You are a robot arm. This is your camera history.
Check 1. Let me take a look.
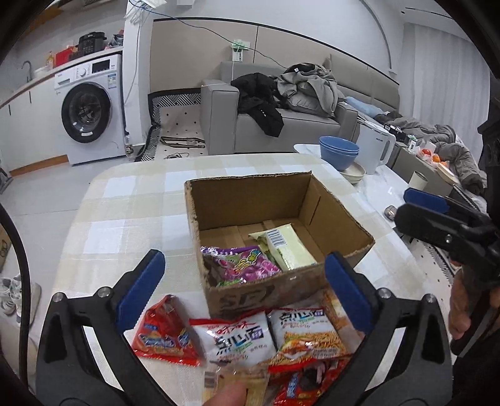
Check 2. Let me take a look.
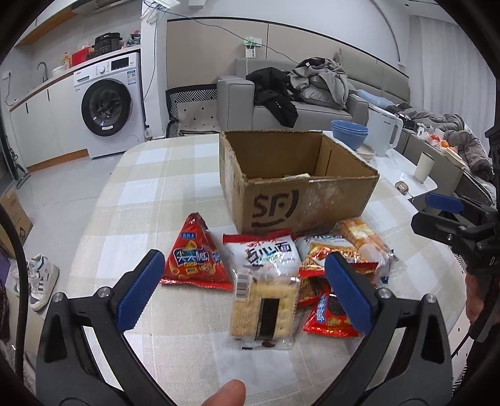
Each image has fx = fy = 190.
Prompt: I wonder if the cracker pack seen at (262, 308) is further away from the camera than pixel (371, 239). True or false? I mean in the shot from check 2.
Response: False

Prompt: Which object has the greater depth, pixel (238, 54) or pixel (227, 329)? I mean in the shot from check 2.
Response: pixel (238, 54)

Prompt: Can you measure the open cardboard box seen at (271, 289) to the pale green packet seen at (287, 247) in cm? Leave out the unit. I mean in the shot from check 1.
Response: 12.4

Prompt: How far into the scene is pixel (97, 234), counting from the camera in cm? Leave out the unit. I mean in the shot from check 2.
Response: 29.0

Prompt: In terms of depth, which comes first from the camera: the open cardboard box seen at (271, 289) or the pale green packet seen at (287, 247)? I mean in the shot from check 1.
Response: open cardboard box

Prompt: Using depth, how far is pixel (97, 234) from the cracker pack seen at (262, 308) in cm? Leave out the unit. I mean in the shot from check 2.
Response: 33.7

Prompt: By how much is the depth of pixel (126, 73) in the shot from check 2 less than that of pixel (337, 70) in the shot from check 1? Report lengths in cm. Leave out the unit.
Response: 84.6

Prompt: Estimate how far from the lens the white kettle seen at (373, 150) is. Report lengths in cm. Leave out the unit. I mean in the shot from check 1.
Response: 85.8

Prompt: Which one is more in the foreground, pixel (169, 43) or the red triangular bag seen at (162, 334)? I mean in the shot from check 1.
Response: red triangular bag seen at (162, 334)

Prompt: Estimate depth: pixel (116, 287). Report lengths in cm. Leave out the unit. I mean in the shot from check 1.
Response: 6.6

